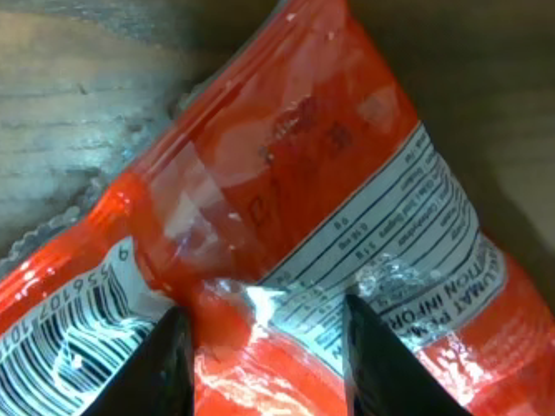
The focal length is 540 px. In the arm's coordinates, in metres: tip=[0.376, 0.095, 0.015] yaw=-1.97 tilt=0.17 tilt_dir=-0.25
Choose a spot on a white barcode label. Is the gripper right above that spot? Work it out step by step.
White barcode label: pixel (37, 376)
Spot straight below the gripper: (251, 349)
Gap right in the image: about -0.039 m
Gap up in the image: about -0.008 m
Image right, in the arm's axes = (cos(yaw), sin(yaw)) = (cos(-1.97), sin(-1.97)) = (-0.389, -0.921)
Image up, in the arm's axes = (-sin(yaw), cos(yaw)) = (0.921, -0.389)
Move = gap right * image right + gap up * image up = -0.039 * (-0.389, -0.921) + (-0.008) * (0.921, -0.389) = (0.008, 0.039) m
Goal = tip + move = (0.376, 0.095) + (0.008, 0.039) = (0.384, 0.134) m
Length of the move = sqrt(0.008^2 + 0.039^2) = 0.040 m
Lined up (within 0.02 m)? 0.040 >= 0.02, so no
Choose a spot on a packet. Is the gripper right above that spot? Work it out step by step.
Packet: pixel (288, 205)
Spot straight below the gripper: (251, 349)
Gap right in the image: about 0.006 m
Gap up in the image: about 0.027 m
Image right, in the arm's axes = (cos(yaw), sin(yaw)) = (cos(-1.97), sin(-1.97)) = (-0.389, -0.921)
Image up, in the arm's axes = (-sin(yaw), cos(yaw)) = (0.921, -0.389)
Move = gap right * image right + gap up * image up = 0.006 * (-0.389, -0.921) + 0.027 * (0.921, -0.389) = (0.023, -0.016) m
Goal = tip + move = (0.376, 0.095) + (0.023, -0.016) = (0.399, 0.079) m
Length of the move = sqrt(0.023^2 + (-0.016)^2) = 0.028 m
Lined up (within 0.02 m)? 0.028 >= 0.02, so no
